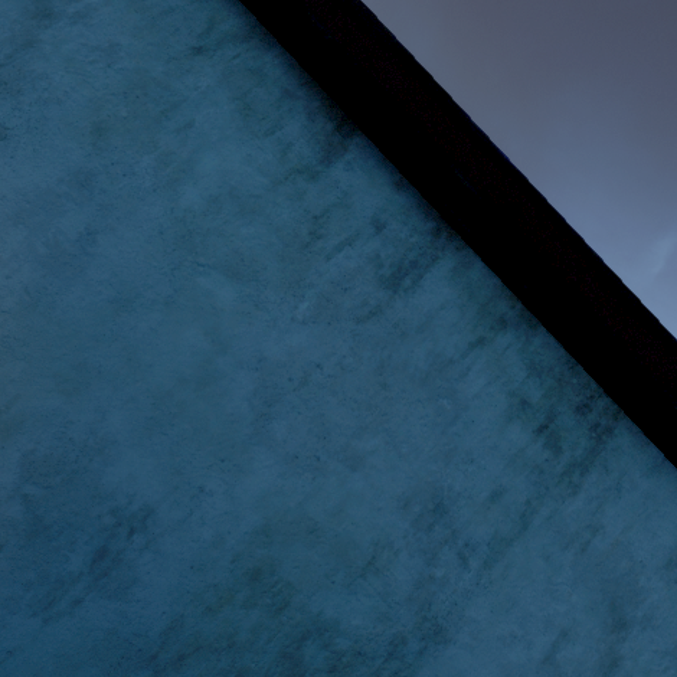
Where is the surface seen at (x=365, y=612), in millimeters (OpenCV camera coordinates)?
(76, 756, 1262)

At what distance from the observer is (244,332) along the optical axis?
4.38 feet

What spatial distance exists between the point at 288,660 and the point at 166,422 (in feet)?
2.32

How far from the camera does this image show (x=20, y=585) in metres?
1.16

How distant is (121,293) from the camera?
1306mm

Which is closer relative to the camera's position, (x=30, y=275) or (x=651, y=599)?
(x=30, y=275)

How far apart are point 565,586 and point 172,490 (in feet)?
3.86

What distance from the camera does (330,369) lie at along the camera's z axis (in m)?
1.35

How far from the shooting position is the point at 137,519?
1223mm

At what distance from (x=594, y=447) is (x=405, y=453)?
0.62 m

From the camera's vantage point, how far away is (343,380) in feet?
4.44

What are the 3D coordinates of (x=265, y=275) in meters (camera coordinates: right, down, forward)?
(-0.21, -0.18, 1.37)

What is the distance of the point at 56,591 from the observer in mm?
1173

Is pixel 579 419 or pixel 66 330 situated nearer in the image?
pixel 66 330

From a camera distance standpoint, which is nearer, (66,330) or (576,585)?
(66,330)

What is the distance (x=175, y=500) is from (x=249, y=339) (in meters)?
0.47

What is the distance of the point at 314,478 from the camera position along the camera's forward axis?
130 cm

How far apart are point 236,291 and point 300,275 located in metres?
0.19

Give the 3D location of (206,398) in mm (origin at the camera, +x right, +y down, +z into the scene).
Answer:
(-362, 167, 1294)

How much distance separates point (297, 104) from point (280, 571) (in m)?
1.39

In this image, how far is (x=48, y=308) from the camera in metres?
1.27
